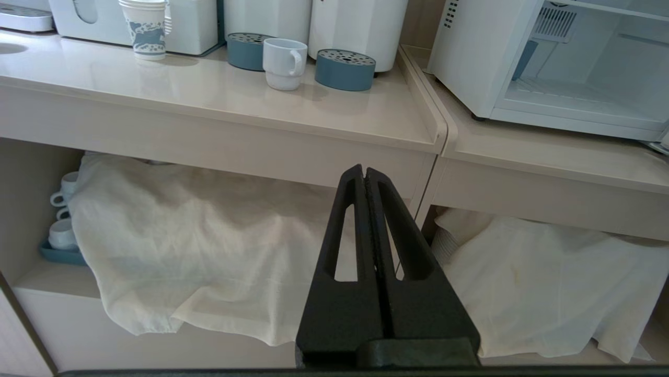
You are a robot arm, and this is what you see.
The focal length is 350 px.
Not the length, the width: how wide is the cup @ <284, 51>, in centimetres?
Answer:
7.5
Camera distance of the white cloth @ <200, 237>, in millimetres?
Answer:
768
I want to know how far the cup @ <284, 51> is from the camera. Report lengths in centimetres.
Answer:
56.2
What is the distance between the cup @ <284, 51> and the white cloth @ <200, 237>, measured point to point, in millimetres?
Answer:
445
